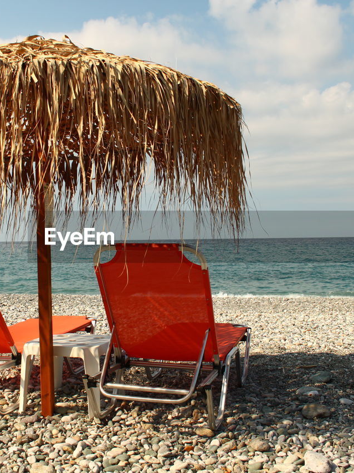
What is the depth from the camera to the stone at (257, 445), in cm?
266.0
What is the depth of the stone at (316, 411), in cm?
307.2
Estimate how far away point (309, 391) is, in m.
3.508
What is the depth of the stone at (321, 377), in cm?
383.8
